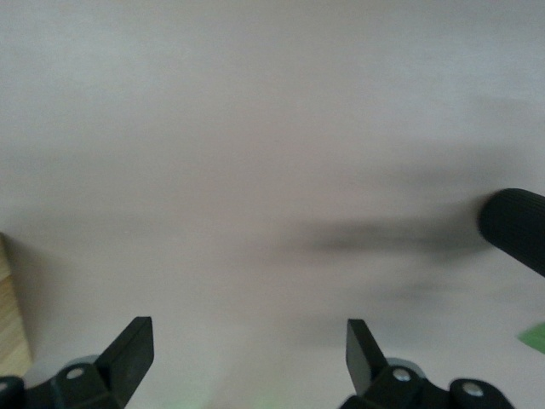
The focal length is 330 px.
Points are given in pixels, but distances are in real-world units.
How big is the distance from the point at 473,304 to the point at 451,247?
12.4cm

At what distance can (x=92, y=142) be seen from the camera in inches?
18.51

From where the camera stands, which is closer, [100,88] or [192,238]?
[100,88]

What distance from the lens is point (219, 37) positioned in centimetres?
43.3

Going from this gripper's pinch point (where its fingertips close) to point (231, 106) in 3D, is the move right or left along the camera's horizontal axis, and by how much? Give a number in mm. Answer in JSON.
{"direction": "left", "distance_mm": 50}

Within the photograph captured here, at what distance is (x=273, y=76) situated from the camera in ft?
1.474

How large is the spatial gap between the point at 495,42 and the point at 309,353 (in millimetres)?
564

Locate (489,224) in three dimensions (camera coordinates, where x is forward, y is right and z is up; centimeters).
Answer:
(49.2, 32.3, -2.8)

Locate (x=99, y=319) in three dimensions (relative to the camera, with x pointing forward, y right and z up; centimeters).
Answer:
(56.3, -30.2, -19.5)

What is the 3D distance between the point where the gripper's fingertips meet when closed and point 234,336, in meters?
0.454

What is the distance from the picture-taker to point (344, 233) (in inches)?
20.63

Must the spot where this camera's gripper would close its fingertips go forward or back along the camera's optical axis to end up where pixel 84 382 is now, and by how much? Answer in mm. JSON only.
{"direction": "back", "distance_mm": 61}

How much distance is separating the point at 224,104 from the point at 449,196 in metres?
0.367

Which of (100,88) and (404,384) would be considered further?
(100,88)

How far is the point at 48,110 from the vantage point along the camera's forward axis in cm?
45.5

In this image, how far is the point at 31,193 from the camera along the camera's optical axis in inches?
19.34

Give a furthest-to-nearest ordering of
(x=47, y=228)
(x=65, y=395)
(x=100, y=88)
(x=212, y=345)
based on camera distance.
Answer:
1. (x=212, y=345)
2. (x=47, y=228)
3. (x=100, y=88)
4. (x=65, y=395)

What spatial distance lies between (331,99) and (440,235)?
28.1cm

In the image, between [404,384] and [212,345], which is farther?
[212,345]

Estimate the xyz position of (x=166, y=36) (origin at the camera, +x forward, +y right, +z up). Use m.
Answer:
(0.431, -0.143, 0.223)

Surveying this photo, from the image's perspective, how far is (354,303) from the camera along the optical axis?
1.853ft

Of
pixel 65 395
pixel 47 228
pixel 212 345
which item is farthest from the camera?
pixel 212 345

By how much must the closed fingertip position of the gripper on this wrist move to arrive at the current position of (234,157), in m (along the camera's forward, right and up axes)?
(0.318, -0.048, 0.131)

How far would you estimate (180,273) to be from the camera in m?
0.539

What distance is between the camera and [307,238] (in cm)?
52.5

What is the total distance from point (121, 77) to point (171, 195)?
175mm

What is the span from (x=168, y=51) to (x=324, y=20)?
0.693ft
